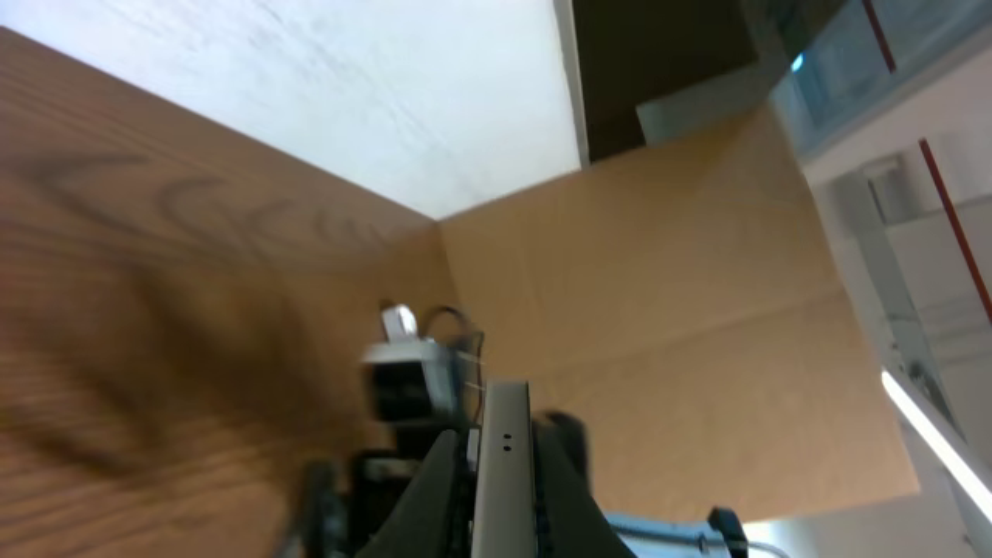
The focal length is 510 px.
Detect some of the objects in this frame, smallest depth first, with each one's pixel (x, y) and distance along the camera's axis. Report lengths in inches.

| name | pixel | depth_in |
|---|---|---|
| brown cardboard panel | [189, 306] | 15.9 |
| brown cardboard panel | [685, 299] | 41.3 |

